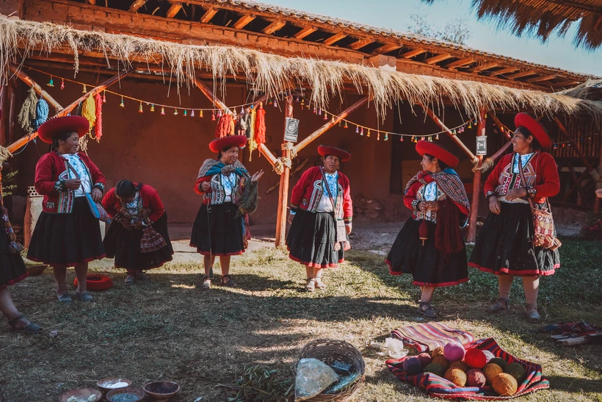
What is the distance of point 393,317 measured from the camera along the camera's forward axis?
4.81 metres

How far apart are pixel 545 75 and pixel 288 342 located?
11.1 metres

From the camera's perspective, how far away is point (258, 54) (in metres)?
7.43

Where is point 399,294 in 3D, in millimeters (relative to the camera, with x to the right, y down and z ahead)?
(1129, 1066, 5715)

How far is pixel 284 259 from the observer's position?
7.52m

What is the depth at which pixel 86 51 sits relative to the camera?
6691mm

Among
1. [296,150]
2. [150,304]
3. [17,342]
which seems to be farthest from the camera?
[296,150]

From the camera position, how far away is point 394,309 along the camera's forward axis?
5082 millimetres

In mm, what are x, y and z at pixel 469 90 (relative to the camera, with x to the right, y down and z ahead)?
(3075, -2010, 9125)

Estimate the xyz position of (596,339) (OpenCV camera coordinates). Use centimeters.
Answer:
(249, 116, 421)

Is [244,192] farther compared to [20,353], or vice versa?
[244,192]

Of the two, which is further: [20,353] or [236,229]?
[236,229]

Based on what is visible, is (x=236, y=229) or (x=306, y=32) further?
(x=306, y=32)

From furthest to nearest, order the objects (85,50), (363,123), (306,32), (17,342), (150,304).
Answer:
(363,123) > (306,32) > (85,50) > (150,304) > (17,342)

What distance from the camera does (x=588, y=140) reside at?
12.1 m

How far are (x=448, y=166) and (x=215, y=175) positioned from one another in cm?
242

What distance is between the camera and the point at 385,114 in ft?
37.1

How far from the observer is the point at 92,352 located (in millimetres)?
3676

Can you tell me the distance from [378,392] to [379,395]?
0.03 metres

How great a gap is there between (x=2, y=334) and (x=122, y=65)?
5.45 m

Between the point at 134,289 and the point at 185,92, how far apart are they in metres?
5.35

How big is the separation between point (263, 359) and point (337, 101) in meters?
8.30

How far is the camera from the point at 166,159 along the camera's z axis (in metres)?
9.80
